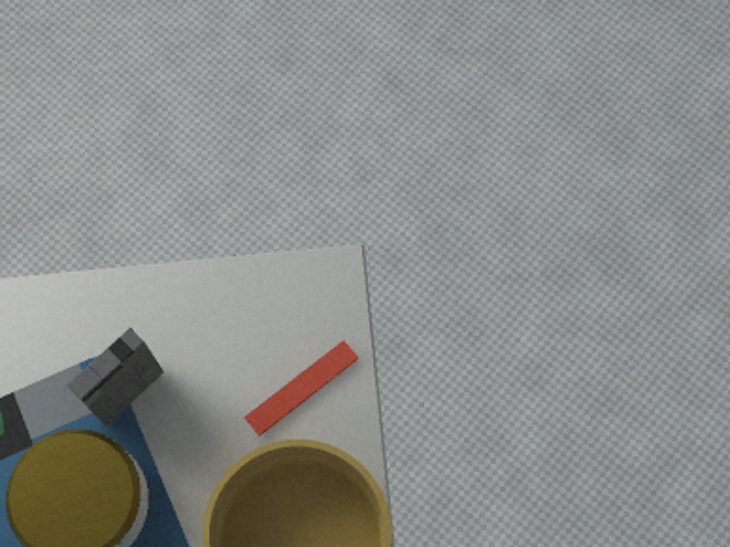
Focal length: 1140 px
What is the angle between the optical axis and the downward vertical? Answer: 21 deg
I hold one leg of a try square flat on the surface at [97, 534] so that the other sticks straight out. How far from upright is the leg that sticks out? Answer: 1 deg
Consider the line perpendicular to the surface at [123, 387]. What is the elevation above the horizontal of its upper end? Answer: 0 deg
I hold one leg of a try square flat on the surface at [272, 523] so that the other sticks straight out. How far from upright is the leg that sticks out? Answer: 0 deg
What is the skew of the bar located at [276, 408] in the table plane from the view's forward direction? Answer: 52 deg
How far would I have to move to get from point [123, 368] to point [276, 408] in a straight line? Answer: 0.107 m
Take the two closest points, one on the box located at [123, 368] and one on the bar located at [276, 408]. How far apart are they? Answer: 0.063 m
